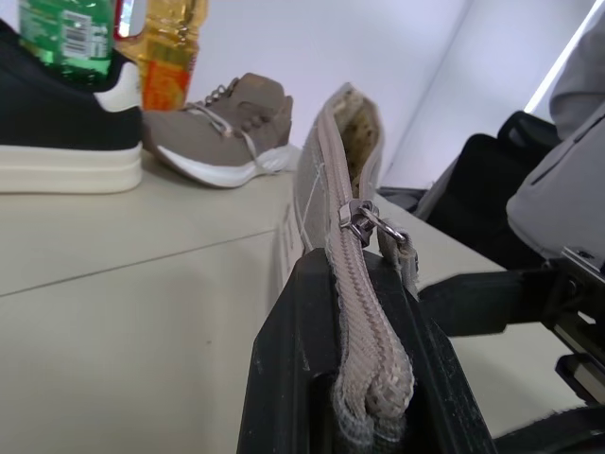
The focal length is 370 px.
The 3D distance between the spot at (233,175) and the zipper slider at (360,220) comes to 35.8 centimetres.
Taking depth into account, the spot at (338,333) and the spot at (587,143) are 69.8 centimetres apart.
Straight-line distance, the spot at (342,269) to the spot at (77,200): 30.1 centimetres.
Of the zipper slider at (360,220) and the spot at (587,143), the lower depth value goes to the zipper slider at (360,220).
